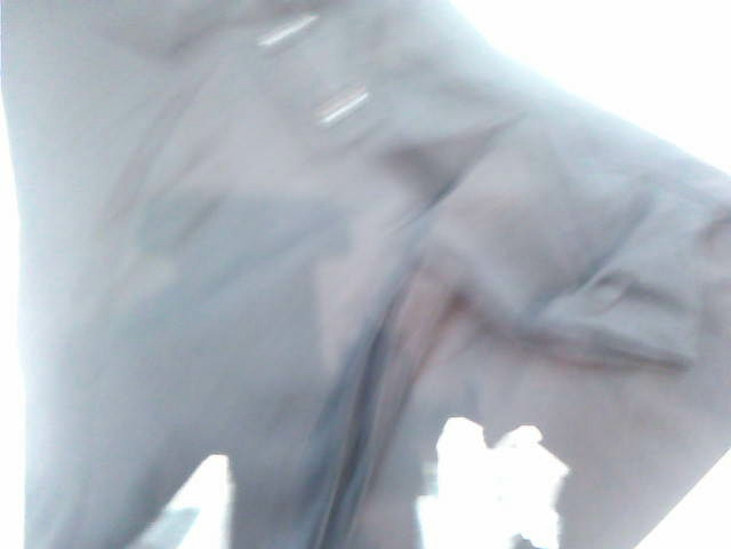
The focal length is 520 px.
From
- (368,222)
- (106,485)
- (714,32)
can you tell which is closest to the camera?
(106,485)

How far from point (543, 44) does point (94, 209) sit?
0.27 metres

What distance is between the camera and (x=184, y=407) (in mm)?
208

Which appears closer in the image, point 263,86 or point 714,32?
point 263,86

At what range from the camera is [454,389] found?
25.0 centimetres

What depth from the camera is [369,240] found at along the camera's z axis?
25.4 centimetres

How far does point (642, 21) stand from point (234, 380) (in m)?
0.35

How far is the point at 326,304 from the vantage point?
0.784 feet

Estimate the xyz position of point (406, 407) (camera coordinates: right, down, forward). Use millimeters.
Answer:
(14, 61, 240)

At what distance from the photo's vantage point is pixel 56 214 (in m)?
0.21

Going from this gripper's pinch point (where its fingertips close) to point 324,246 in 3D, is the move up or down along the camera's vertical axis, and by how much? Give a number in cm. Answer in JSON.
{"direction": "up", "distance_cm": 5.2}

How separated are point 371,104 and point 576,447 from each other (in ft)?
0.68

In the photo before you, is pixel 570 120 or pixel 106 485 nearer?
pixel 106 485

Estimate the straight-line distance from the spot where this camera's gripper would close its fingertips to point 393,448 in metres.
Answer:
0.14

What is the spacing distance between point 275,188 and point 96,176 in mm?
76

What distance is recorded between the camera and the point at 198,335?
21.8 cm

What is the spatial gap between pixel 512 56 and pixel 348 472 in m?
0.25

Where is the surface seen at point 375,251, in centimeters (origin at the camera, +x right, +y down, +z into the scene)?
(0.0, -1.2, 25.3)

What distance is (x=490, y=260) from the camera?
0.886ft

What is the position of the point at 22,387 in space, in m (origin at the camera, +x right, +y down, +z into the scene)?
(-0.132, 0.042, 0.194)

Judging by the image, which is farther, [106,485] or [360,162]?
[360,162]

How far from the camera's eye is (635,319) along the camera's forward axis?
28.8cm

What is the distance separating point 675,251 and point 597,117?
93 mm

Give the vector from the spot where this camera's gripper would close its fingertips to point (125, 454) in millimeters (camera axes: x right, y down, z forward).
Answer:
(-85, 30, 102)

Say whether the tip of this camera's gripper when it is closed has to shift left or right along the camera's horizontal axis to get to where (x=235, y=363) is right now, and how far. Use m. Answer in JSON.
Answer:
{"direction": "left", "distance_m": 0.050}

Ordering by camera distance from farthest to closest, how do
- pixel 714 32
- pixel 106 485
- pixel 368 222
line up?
pixel 714 32
pixel 368 222
pixel 106 485

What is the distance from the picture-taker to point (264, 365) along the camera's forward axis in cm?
22.3
